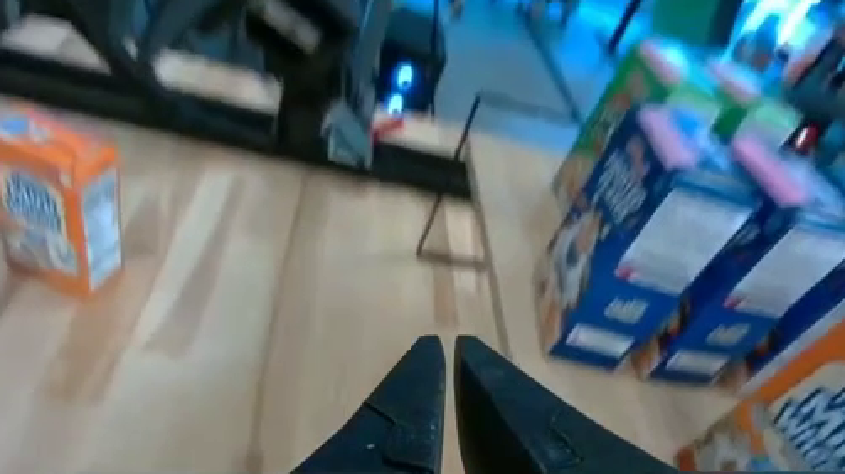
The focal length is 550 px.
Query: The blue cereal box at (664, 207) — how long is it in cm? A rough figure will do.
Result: 13 centimetres.
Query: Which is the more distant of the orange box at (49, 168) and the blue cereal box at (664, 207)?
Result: The orange box.
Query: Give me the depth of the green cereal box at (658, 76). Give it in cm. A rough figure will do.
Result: 33 centimetres.
